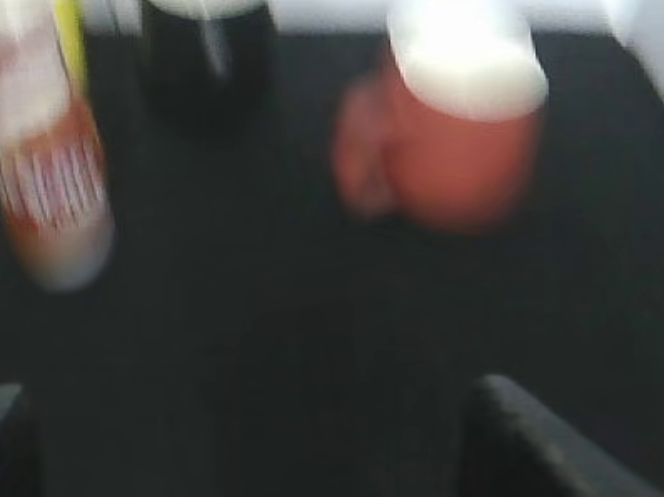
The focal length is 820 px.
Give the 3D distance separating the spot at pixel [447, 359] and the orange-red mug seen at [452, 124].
11.0 cm

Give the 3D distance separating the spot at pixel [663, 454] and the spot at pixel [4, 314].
27.6 cm

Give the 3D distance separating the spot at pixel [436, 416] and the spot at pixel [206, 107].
23.5 cm

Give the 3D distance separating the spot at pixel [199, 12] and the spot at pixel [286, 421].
25.1 cm

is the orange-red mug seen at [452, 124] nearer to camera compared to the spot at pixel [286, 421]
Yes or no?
no

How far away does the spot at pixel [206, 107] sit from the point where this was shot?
46.9 cm

